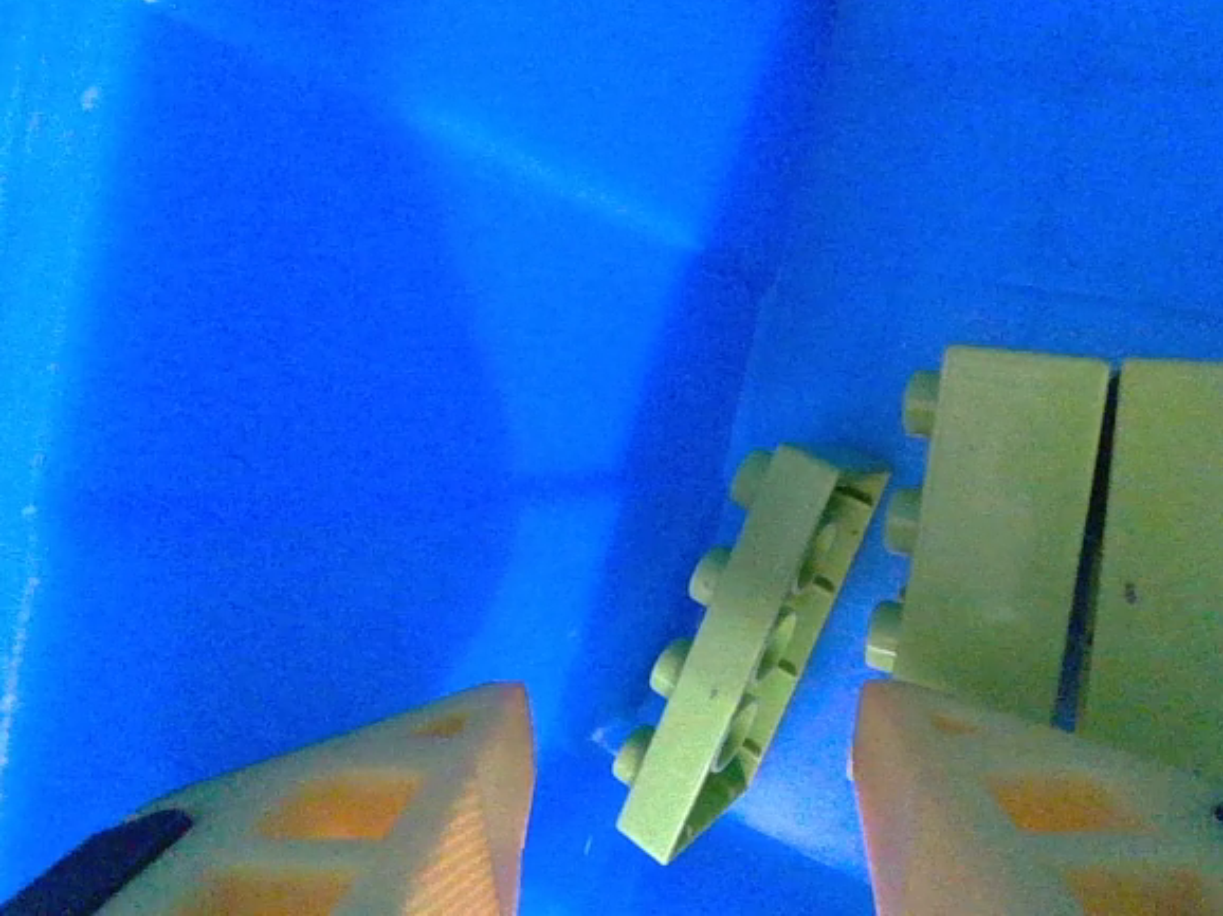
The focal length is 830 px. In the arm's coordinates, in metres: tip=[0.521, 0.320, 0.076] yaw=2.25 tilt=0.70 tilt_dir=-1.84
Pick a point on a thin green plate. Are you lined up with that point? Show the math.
Thin green plate: pixel (750, 646)
Going straight down, the gripper lands at: (819, 652)
Offset right in the image ≈ -0.005 m
Offset up in the image ≈ 0.003 m
Image right, in the arm's axes = (cos(yaw), sin(yaw)) = (cos(2.25), sin(2.25)) = (-0.628, 0.778)
Image up, in the arm's axes = (-sin(yaw), cos(yaw)) = (-0.778, -0.628)
Move = offset right · image right + offset up · image up = -0.005 · (-0.628, 0.778) + 0.003 · (-0.778, -0.628) = (0.001, -0.006) m
Target = tip + move = (0.521, 0.320) + (0.001, -0.006) = (0.522, 0.314) m
Distance to move = √(0.001² + (-0.006)²) = 0.006 m
Lined up (within 0.02 m)? 0.006 < 0.02, so yes
